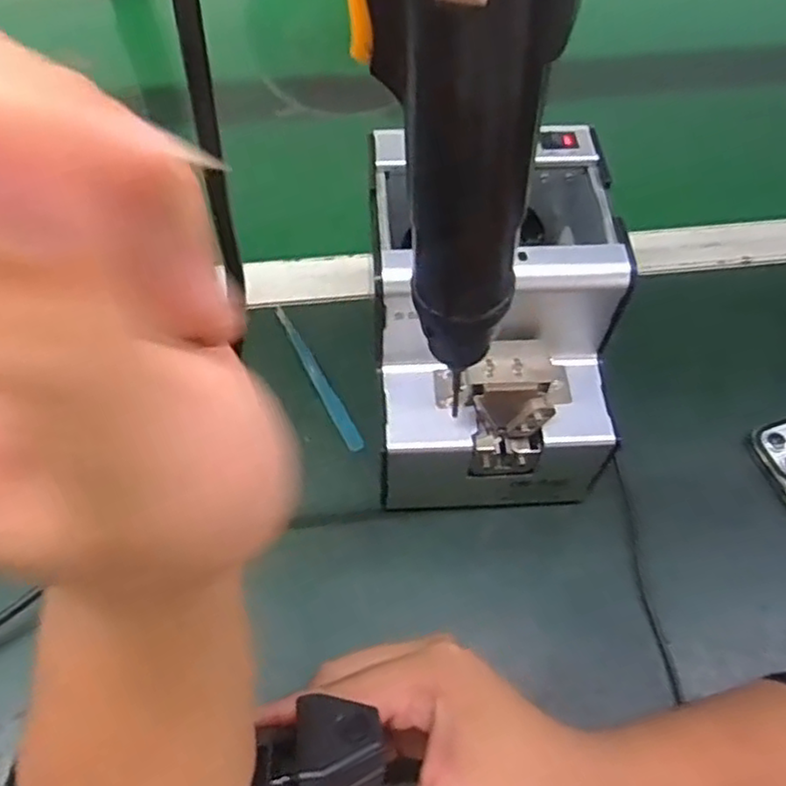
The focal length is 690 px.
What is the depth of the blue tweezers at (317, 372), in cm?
47.3
